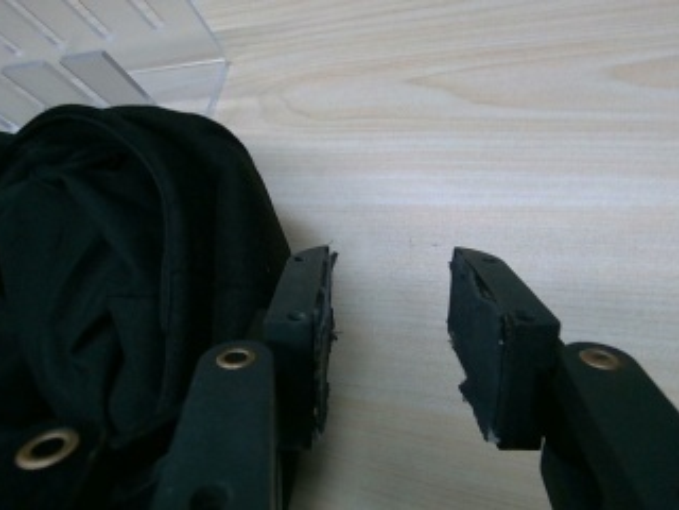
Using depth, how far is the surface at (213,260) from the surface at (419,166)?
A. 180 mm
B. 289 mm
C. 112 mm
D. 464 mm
C

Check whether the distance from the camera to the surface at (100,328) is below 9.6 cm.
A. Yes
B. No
B

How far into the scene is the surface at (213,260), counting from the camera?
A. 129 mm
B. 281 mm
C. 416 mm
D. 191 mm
A

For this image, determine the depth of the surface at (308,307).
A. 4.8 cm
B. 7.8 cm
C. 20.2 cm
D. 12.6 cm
B

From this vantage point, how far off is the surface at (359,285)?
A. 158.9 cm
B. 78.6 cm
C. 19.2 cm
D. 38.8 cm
C

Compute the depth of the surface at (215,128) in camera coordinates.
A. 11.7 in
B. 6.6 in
B

